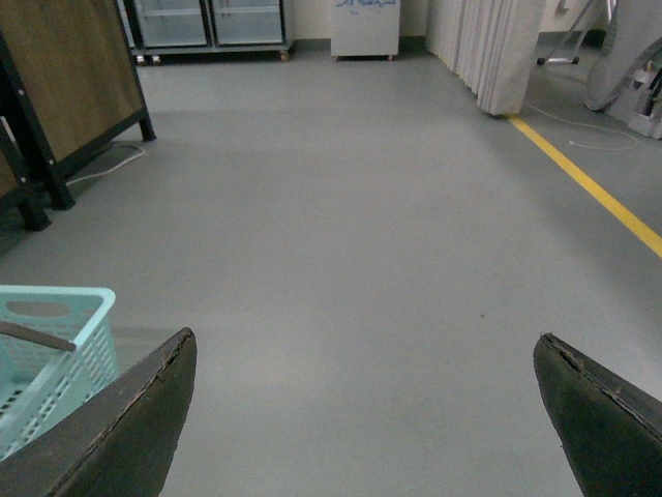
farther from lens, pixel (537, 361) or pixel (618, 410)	pixel (537, 361)
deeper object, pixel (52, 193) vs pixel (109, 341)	pixel (52, 193)
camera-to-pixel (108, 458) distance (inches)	2.6
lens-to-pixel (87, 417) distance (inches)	2.7
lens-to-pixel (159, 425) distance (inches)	3.2
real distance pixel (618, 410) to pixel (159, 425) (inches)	3.4
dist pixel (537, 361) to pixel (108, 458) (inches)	3.6
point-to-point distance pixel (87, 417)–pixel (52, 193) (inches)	62.1
